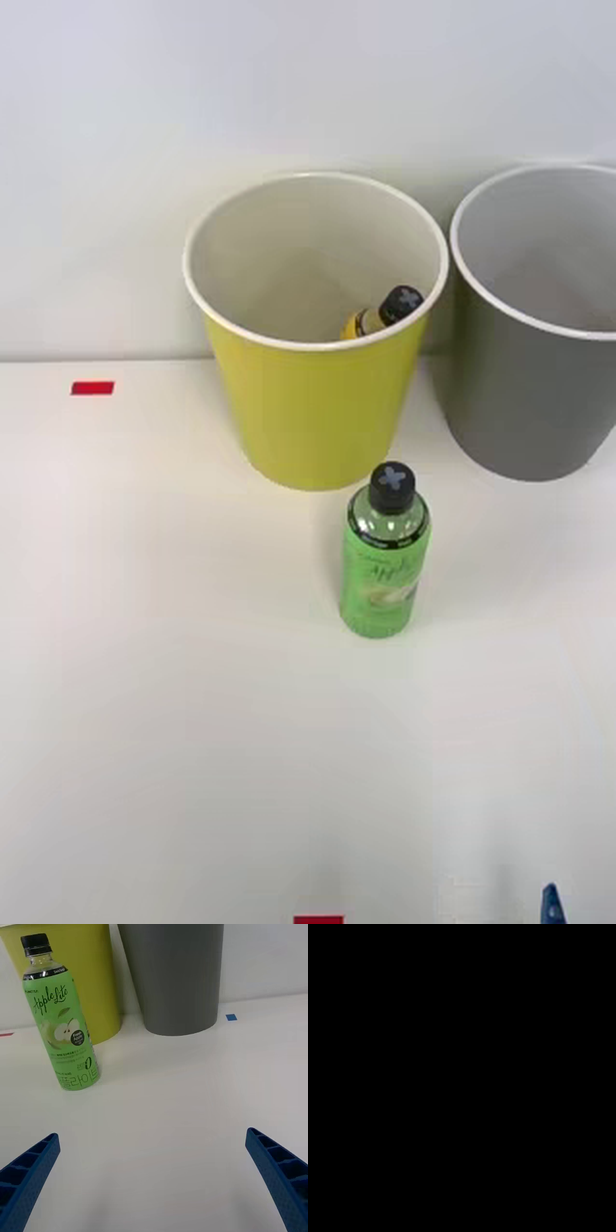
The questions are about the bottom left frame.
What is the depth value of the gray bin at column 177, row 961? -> Around 40.4 centimeters.
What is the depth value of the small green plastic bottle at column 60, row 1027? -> Around 31.9 centimeters.
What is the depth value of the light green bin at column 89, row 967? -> Around 43.1 centimeters.
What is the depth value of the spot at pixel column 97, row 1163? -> Around 25.5 centimeters.
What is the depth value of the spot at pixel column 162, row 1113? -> Around 30.5 centimeters.
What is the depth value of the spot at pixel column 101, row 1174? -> Around 24.5 centimeters.
